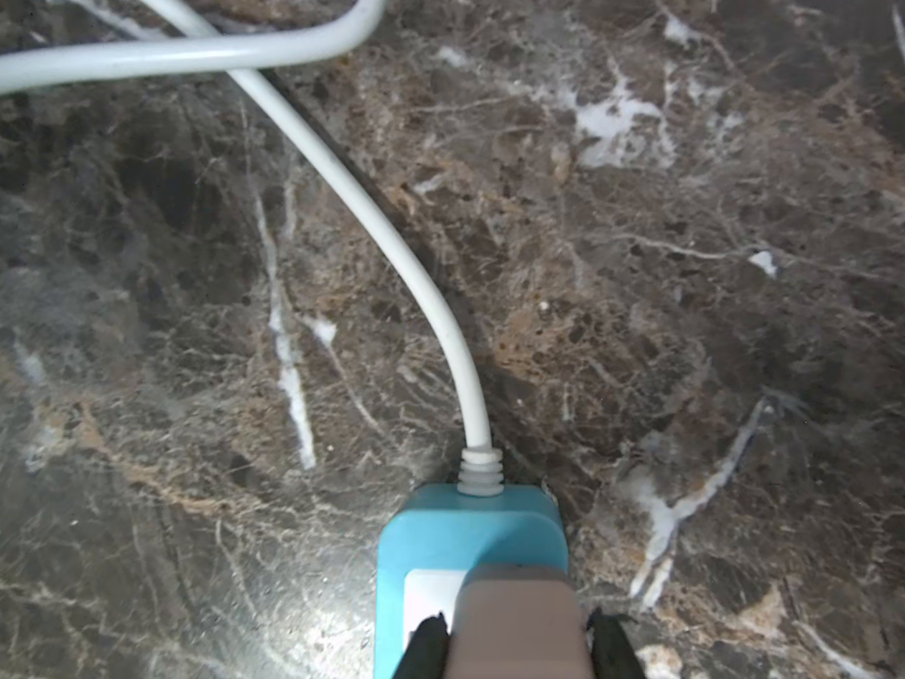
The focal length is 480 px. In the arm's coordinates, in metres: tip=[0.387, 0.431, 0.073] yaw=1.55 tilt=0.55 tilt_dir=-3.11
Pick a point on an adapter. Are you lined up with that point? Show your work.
Adapter: pixel (516, 677)
Going straight down, the gripper lands at: (515, 643)
Gap right in the image ≈ 0.001 m
Gap up in the image ≈ 0.003 m
Image right, in the arm's axes = (cos(yaw), sin(yaw)) = (cos(1.55), sin(1.55)) = (0.021, 1.000)
Image up, in the arm's axes = (-sin(yaw), cos(yaw)) = (-1.000, 0.021)
Move = gap right × image right + gap up × image up = 0.001 × (0.021, 1.000) + 0.003 × (-1.000, 0.021) = (-0.003, 0.001) m
Target = tip + move = (0.387, 0.431) + (-0.003, 0.001) = (0.384, 0.432) m
Distance to move = √((-0.003)² + 0.001²) = 0.003 m
Lined up (within 0.02 m)? 0.003 < 0.02, so yes
